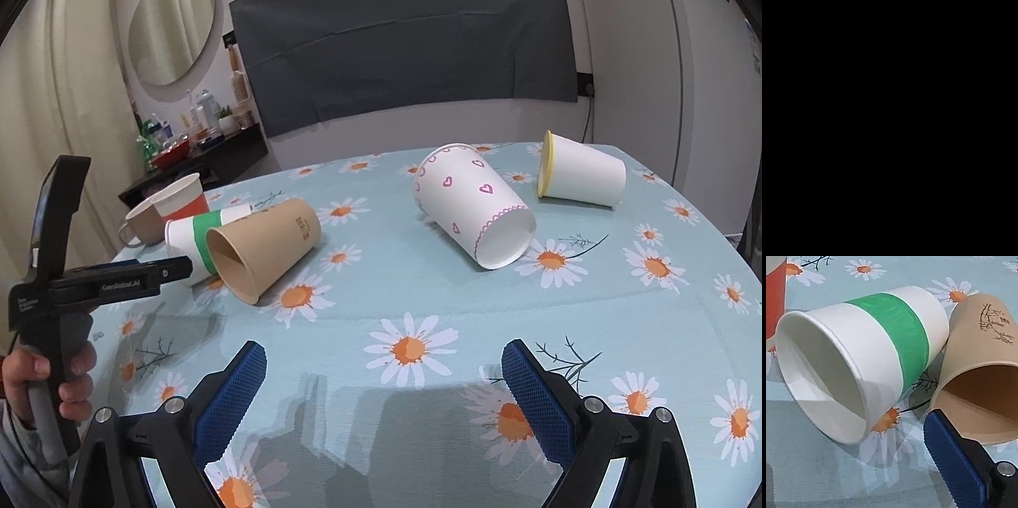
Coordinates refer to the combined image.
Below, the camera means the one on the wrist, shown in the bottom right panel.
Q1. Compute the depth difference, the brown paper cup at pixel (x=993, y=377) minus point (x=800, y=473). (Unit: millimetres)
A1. 55mm

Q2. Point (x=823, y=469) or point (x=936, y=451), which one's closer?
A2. point (x=936, y=451)

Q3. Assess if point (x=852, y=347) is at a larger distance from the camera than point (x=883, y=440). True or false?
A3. false

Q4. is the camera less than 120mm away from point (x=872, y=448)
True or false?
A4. false

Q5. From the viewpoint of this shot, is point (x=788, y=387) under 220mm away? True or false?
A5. true

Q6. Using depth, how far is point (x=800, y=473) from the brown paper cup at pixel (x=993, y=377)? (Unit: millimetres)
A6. 147mm

